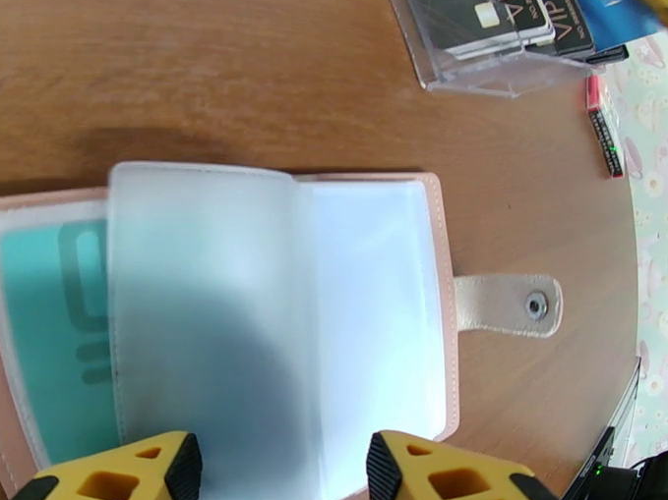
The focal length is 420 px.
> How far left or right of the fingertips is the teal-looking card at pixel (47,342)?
Left by 5.8 centimetres
